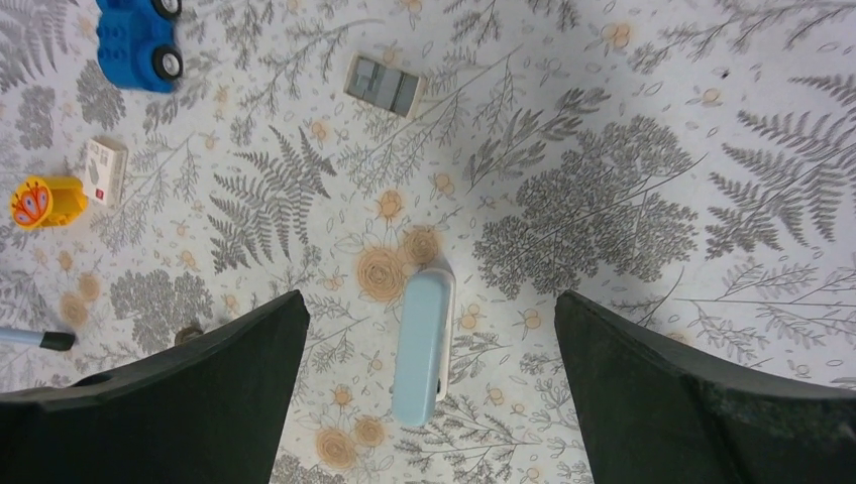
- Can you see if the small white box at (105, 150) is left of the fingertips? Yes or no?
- Yes.
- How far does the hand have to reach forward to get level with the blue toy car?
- About 24.9 cm.
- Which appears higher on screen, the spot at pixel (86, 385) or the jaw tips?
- The jaw tips.
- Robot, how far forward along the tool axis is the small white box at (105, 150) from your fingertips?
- About 23.4 cm.
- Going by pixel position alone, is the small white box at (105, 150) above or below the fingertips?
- Above.
